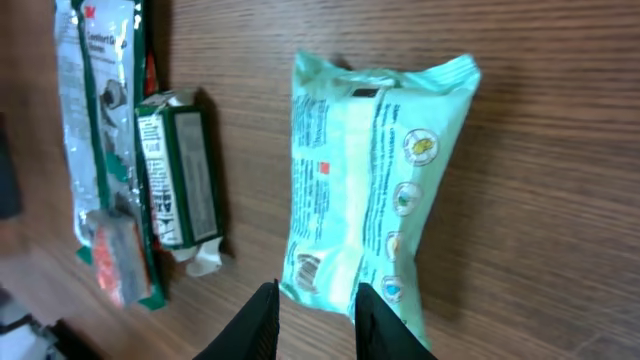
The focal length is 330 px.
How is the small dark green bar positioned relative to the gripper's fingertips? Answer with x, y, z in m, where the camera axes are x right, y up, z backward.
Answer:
(-0.083, 0.034, -0.109)
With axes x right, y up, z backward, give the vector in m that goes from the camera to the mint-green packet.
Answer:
(0.021, 0.003, -0.125)
